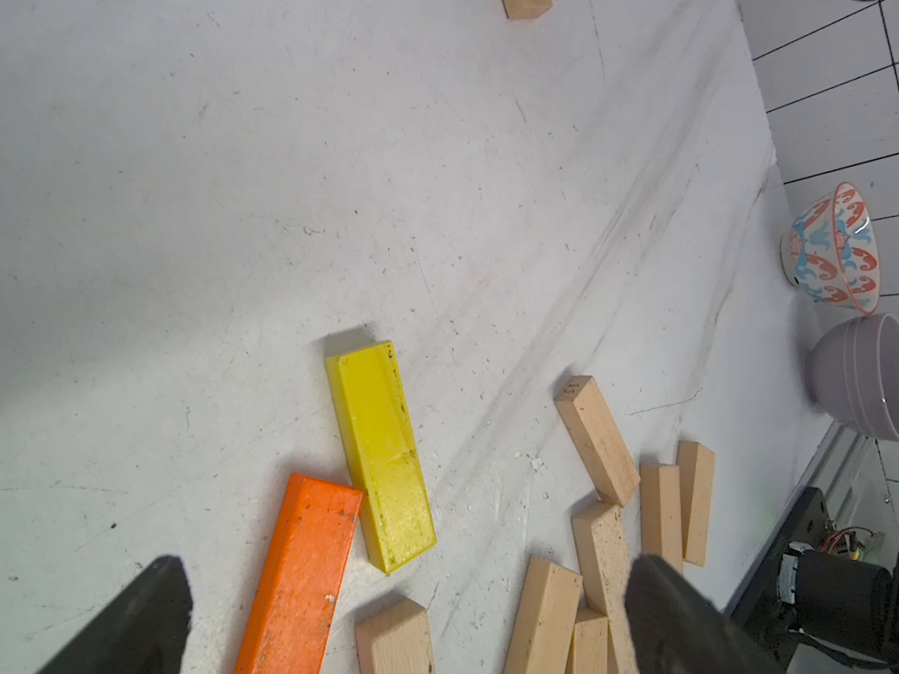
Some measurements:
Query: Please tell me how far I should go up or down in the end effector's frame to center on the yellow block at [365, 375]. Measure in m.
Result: 0.038 m down.
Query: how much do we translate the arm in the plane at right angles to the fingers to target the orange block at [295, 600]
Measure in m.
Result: 0.038 m left and 0.093 m down.
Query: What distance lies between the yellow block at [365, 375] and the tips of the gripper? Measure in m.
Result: 0.121 m.
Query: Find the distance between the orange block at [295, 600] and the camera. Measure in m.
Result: 0.188 m.
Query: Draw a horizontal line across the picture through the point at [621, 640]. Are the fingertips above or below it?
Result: Above.
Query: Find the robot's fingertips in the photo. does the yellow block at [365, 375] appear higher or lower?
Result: Higher.
